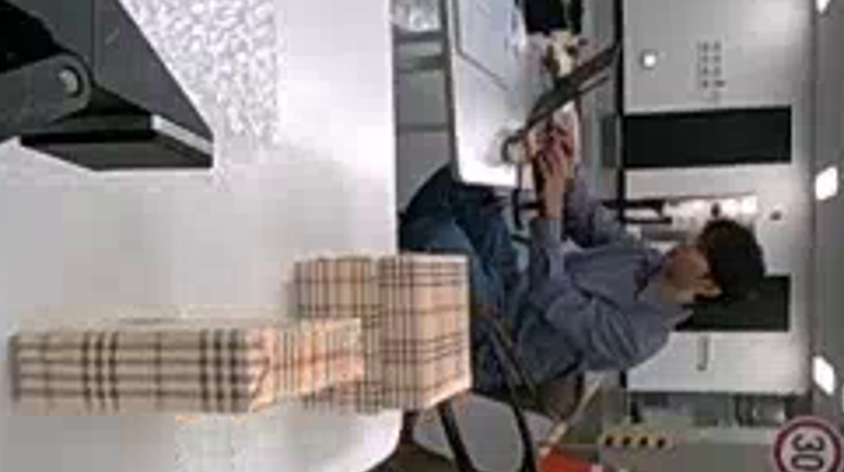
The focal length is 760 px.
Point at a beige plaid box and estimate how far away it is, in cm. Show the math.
Pixel: (173, 365)
Opposite edges: (187, 319), (187, 410)
Apparent size = 410 - 319 = 91 px
True size: about 3.5 cm
Distance from the camera = focal length * true size / apparent size = 760 * 3.5 / 91 = 29.2 cm
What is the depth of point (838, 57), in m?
7.58
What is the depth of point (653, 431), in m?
7.69
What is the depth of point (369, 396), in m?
0.51
